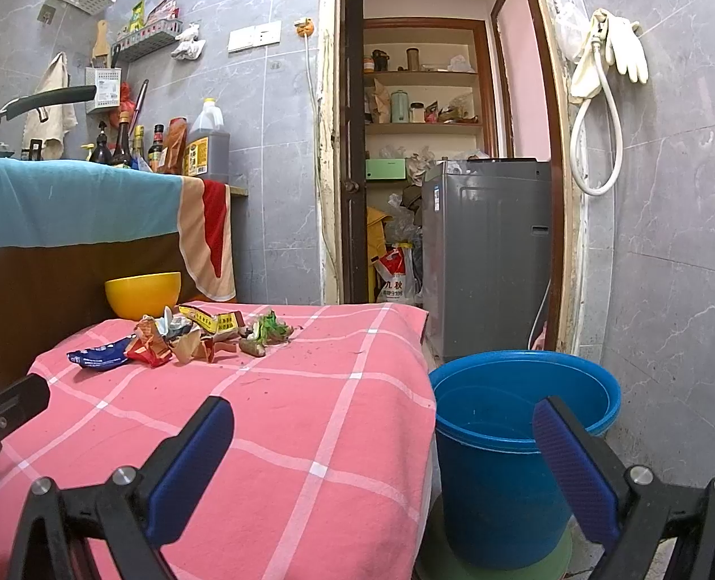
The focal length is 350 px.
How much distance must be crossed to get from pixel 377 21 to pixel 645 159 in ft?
6.597

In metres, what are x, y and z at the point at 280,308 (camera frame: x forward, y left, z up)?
(0.559, 0.126, -0.030)

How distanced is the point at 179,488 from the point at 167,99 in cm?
121.3

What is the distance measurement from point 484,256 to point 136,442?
1.244m

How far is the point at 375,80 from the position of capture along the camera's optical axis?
1957mm

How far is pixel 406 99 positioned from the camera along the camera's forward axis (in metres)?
1.997

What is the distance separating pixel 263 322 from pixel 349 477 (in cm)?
24.2

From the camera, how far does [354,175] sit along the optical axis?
1678mm

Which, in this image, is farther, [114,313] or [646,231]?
[646,231]

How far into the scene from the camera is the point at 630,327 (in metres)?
0.725

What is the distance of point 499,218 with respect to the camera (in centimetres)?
121.0

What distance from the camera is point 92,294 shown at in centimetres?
43.3

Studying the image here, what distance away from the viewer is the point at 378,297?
1878 millimetres

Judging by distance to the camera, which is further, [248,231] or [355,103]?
[355,103]

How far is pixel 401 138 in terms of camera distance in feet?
6.817

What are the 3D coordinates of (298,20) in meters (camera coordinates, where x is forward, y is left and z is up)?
(0.803, 0.192, 0.812)

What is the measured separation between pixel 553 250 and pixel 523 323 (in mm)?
402

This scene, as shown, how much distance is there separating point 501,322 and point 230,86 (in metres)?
1.274

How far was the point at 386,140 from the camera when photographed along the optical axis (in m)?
2.088

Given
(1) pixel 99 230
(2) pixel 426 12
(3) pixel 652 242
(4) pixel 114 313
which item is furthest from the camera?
(2) pixel 426 12

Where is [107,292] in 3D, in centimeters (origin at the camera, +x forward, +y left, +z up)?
(44.3, 39.2, 0.0)

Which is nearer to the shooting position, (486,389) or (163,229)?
(486,389)

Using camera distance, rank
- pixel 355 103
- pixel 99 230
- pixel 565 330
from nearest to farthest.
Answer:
pixel 99 230 < pixel 565 330 < pixel 355 103
